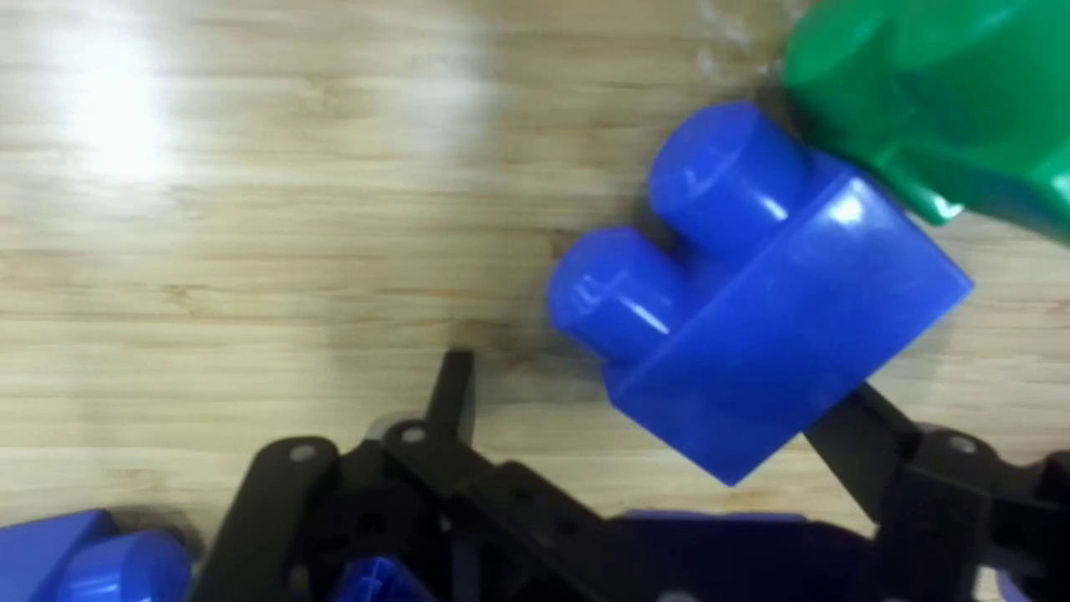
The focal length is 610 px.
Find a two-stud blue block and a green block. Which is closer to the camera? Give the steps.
Two-stud blue block: pixel (741, 327), depth ~ 11.5 cm
Green block: pixel (926, 80), depth ~ 8.5 cm
Comparison: 8.5 < 11.5
Closer: green block
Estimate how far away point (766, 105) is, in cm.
13.0
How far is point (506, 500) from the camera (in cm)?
8.9
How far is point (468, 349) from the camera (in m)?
0.153
